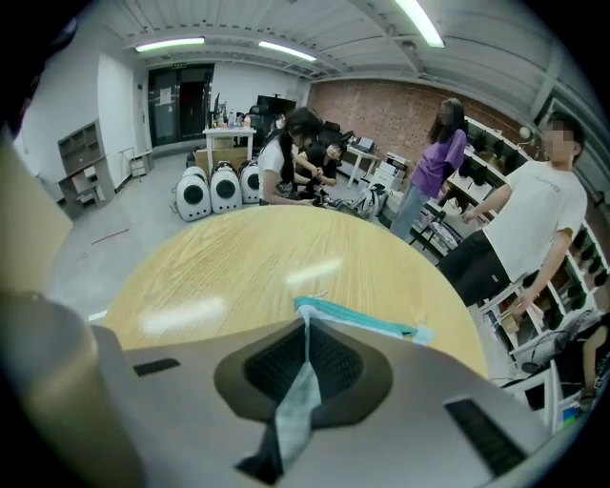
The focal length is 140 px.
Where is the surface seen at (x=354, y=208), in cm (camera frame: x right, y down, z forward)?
(64.6, -56.5, 192.3)

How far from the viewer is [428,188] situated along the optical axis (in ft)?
3.029

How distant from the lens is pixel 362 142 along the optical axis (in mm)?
2471

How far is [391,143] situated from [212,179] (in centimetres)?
313.4

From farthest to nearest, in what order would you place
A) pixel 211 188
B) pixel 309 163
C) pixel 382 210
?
pixel 382 210
pixel 309 163
pixel 211 188

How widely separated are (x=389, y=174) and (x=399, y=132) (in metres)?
1.063

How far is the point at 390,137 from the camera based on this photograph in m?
2.219

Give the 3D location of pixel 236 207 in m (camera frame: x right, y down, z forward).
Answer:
(-0.734, -0.429, 1.375)

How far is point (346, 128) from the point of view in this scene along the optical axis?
292.6 centimetres

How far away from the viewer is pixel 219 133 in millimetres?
1189

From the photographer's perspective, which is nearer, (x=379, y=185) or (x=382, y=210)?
(x=379, y=185)

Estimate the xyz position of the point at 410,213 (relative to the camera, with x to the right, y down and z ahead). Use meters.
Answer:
(0.922, -0.313, 1.123)

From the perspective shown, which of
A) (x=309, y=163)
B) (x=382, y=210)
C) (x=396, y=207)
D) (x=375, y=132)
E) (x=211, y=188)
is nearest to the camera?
(x=211, y=188)

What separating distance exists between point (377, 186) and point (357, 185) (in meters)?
1.296

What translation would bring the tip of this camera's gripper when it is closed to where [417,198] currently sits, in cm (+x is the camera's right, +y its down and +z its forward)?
(94.0, -47.7, 90.7)

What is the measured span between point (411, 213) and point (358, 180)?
2.290 meters

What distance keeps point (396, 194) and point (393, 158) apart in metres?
0.730

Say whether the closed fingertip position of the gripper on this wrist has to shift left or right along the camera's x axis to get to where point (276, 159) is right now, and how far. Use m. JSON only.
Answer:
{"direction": "left", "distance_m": 0.171}

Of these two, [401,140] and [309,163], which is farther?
[401,140]

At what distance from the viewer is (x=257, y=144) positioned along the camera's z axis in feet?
6.630

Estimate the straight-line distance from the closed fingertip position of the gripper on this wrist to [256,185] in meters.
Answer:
1.654

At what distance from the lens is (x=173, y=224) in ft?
3.736

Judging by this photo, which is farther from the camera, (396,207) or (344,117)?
(344,117)

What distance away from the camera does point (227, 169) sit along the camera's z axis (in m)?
1.170

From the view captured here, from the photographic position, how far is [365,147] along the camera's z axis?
245.1 centimetres

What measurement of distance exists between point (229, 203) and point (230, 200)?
0.031 m
